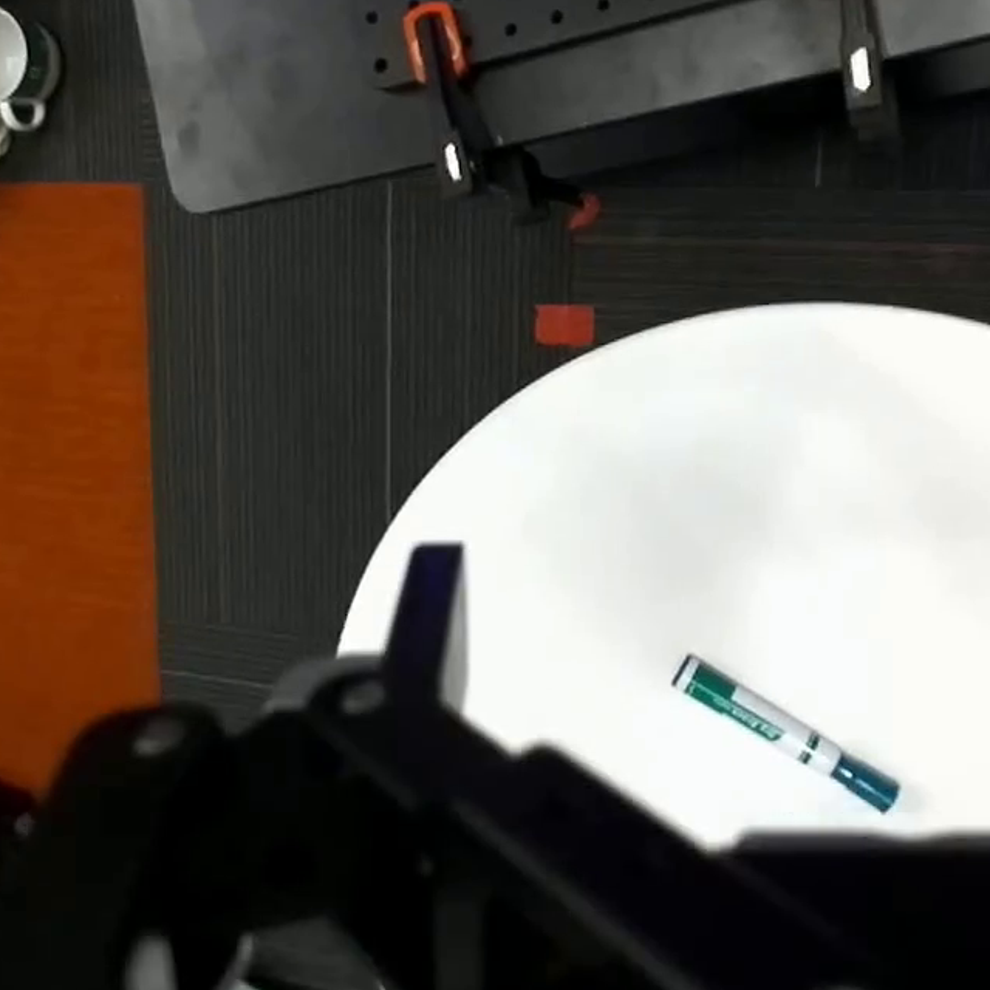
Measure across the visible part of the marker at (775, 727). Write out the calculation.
Actual size ≈ 13.6 cm
Edge pixels: (679, 668), (895, 801)
Size in the image = sqrt((895 - 679)^2 + (801 - 668)^2) = 254 px
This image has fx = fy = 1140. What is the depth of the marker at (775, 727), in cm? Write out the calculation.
Distance from the camera = focal length * actual size / size in the image = 1140 * 13.6 / 254 = 61.0 cm
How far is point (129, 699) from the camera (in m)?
1.540
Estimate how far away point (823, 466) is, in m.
0.597
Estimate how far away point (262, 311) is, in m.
1.399
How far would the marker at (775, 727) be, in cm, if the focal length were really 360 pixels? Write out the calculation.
Distance from the camera = focal length * actual size / size in the image = 360 * 13.6 / 254 = 19.3 cm
